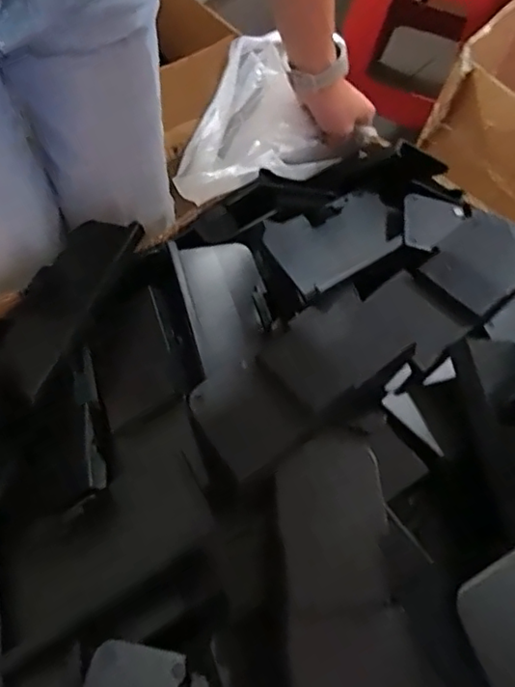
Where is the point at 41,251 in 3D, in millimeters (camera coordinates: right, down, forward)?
(-206, -88, 560)

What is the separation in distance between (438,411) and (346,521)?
119 millimetres

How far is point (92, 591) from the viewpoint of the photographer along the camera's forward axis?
0.44 meters

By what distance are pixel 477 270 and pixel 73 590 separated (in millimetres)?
396

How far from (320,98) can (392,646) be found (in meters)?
0.48

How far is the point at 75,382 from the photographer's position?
0.48 meters

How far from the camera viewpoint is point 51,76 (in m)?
0.49

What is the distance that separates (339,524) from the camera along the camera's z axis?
41.1cm

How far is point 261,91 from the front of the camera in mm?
625

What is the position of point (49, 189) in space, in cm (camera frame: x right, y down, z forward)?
(-20.6, -15.2, 57.4)

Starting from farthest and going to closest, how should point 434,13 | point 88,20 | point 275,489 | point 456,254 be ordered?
point 434,13 > point 456,254 > point 88,20 > point 275,489

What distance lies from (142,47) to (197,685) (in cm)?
47.7

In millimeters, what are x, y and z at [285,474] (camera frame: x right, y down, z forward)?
(18, 85, 420)

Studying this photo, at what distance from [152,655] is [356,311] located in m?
0.28

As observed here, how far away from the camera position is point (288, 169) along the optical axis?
0.61 m

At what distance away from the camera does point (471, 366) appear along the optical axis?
474mm

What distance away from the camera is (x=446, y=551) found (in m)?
0.46

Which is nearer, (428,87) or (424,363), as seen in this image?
(424,363)

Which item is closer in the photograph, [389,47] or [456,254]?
[456,254]

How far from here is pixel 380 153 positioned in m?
0.64

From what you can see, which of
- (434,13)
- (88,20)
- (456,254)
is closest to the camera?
(88,20)

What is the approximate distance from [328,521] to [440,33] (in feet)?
4.49

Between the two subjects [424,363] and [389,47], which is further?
[389,47]
